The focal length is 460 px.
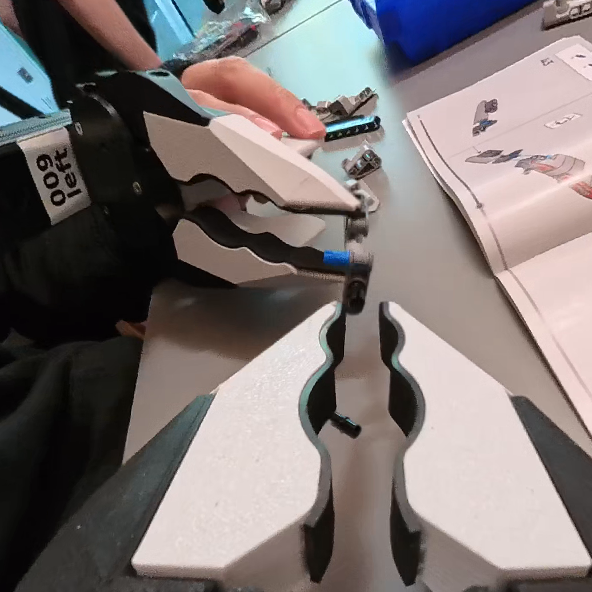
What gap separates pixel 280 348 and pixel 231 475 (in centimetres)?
3.8

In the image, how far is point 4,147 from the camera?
8.80 inches

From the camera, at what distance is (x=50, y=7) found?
3.671 ft

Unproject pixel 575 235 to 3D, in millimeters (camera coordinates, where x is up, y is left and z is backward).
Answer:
(27, -128, -197)

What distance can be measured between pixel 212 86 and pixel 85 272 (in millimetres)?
171

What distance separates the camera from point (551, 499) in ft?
0.211

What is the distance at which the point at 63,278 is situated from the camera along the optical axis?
1.139 ft

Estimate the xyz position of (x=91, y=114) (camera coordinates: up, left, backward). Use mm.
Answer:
(79, 88, -233)

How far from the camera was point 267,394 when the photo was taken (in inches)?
3.72

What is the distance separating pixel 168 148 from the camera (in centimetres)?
21.1

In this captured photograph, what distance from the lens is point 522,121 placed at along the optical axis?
0.906 ft

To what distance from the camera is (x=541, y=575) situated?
0.055m

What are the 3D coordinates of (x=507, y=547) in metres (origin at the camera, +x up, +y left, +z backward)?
(-0.036, -0.030, -0.059)

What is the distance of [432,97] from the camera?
360mm
